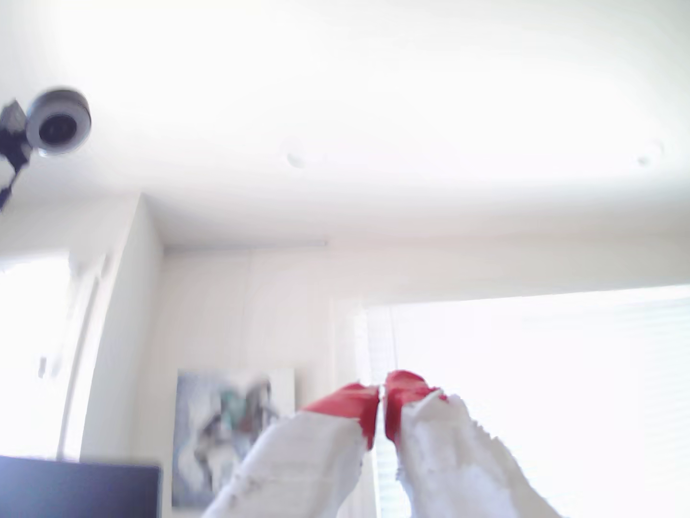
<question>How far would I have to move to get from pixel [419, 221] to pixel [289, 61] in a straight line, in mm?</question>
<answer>About 573 millimetres</answer>
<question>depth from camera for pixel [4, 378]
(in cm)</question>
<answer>About 111.5 centimetres</answer>
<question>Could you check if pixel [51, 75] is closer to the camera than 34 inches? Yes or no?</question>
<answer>No</answer>
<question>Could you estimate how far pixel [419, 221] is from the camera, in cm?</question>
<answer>About 155.7 centimetres</answer>
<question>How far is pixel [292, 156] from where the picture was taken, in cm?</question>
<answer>About 139.9 centimetres</answer>
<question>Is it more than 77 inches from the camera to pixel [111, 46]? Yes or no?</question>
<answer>No</answer>
